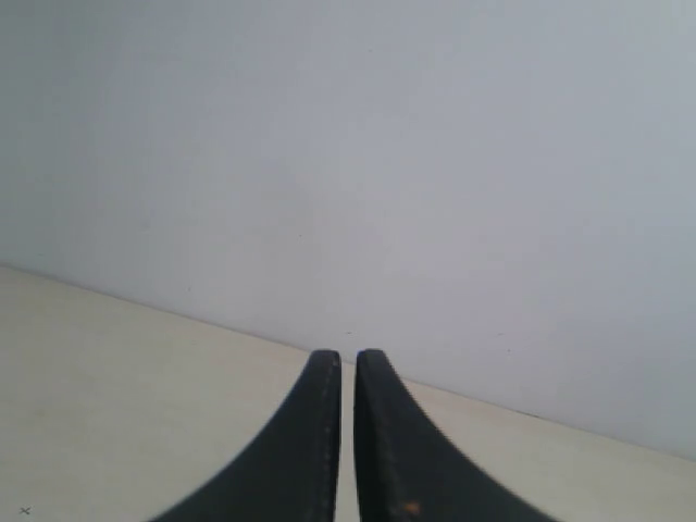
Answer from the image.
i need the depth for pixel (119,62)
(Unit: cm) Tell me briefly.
The camera is separated from pixel (119,62) by 72.8 cm.
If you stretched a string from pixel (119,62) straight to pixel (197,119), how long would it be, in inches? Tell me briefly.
The distance from pixel (119,62) to pixel (197,119) is 5.1 in.
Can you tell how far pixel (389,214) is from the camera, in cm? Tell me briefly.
The depth of pixel (389,214) is 69.4 cm.
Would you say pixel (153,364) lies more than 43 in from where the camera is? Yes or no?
no
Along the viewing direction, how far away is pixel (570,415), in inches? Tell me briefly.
Looking through the camera, pixel (570,415) is about 27.8 in away.
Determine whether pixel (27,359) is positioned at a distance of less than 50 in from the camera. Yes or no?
yes
